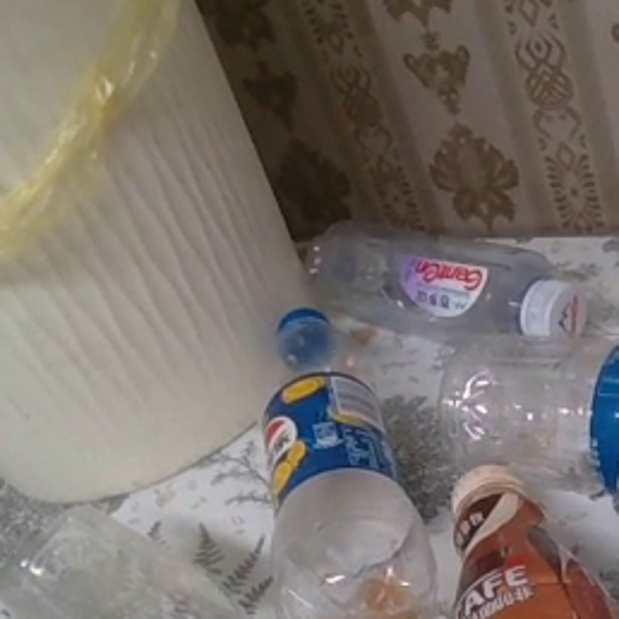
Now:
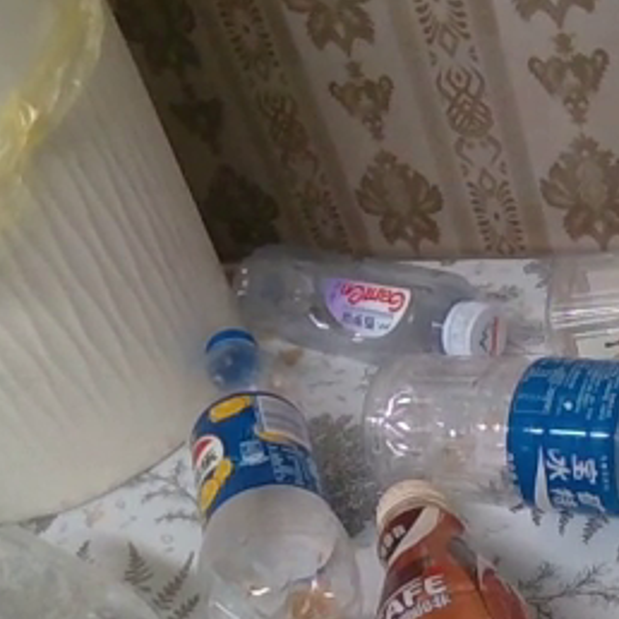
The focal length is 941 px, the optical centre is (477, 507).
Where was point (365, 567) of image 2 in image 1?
[441, 554]
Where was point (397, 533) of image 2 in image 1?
[474, 521]
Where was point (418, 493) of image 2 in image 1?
[496, 478]
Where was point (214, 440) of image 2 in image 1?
[287, 421]
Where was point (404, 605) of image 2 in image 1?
[484, 597]
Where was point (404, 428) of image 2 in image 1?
[482, 411]
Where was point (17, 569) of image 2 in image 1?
[90, 550]
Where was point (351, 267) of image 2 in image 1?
[425, 245]
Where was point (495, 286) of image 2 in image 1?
[573, 264]
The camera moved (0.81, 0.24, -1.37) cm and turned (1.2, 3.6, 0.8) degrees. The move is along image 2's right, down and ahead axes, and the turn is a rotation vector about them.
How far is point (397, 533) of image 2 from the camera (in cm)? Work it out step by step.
Match in image 1: (474, 521)
Lens distortion: small
Without the rotation = (474, 521) rotated by (-1.2, -3.6, -0.8) degrees = (415, 541)
Shift in x = 415 - 397 = 18 px
Pixels from centre = 415 - 477 = -62 px
Depth = (focal length * move right - pixels from centre * move ahead) / shift = (941 * 0.81 - (-62) * (-1.37)) / 18 = (762.21 - 84.94) / 18 = 677.27 / 18 = 37.6 cm
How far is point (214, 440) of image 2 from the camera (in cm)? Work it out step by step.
Match in image 1: (287, 421)
Lens distortion: small
Without the rotation = (287, 421) rotated by (-1.2, -3.6, -0.8) degrees = (224, 443)
Shift in x = 224 - 214 = 10 px
Pixels from centre = 224 - 477 = -253 px
Depth = (focal length * move right - pixels from centre * move ahead) / shift = (941 * 0.81 - (-253) * (-1.37)) / 10 = (762.21 - 346.61) / 10 = 415.6 / 10 = 41.6 cm
